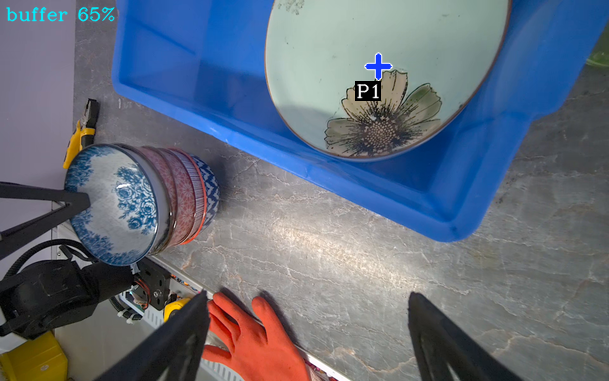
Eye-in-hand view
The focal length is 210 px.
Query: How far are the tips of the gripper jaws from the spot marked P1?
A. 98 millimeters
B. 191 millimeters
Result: B.
